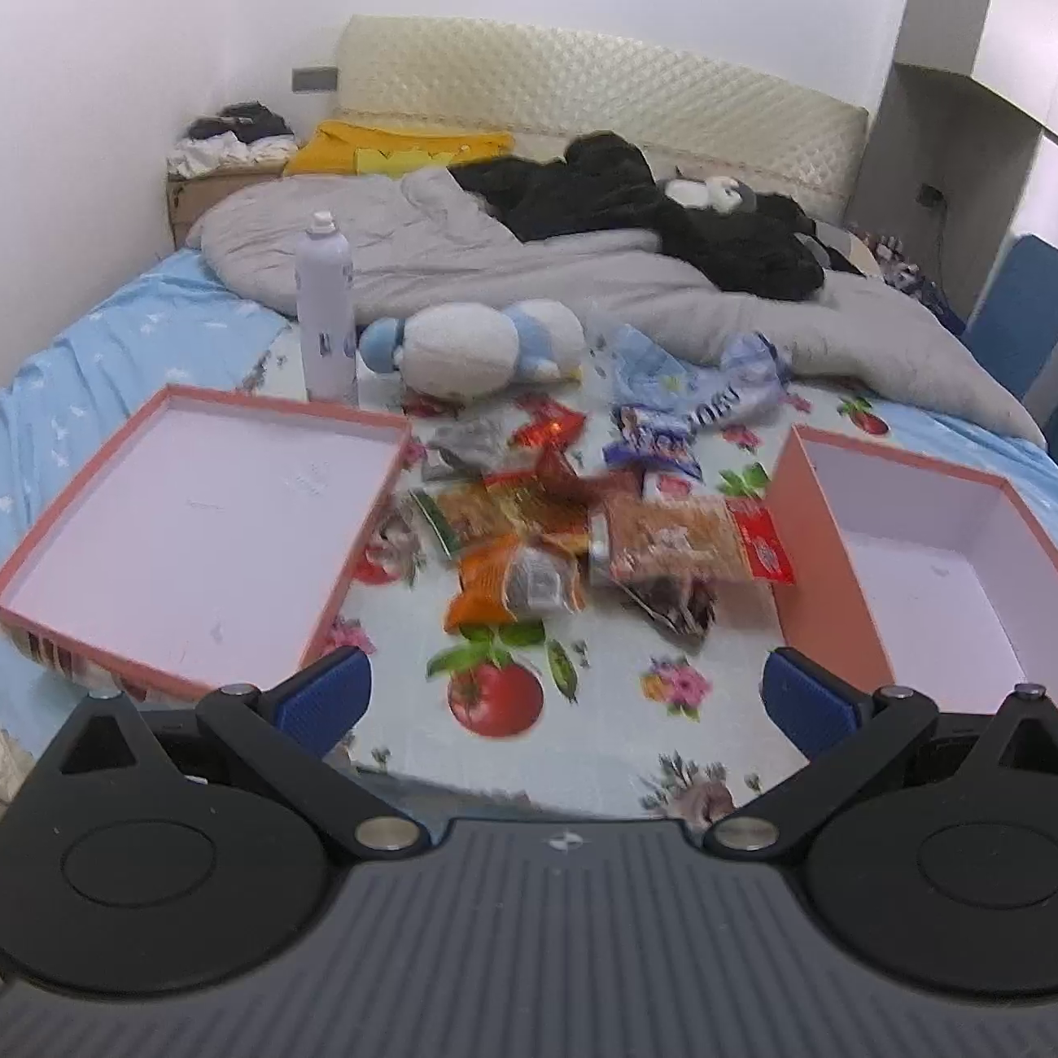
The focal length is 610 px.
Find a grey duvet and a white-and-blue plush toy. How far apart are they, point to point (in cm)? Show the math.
Grey duvet: pixel (427, 244), depth ≈ 96.1 cm
White-and-blue plush toy: pixel (458, 351), depth ≈ 63.5 cm
Offset in the image plane ≈ 31.3 cm
Depth offset = 96.1 - 63.5 = 32.6 cm
Distance = √(offset in the image plane² + depth offset²) = √(31.3² + 32.6²) = 45.2 cm
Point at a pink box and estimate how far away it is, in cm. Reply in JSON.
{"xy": [192, 563], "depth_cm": 45.6}
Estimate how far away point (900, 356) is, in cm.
92.1
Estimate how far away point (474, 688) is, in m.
0.430
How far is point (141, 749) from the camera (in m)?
0.067
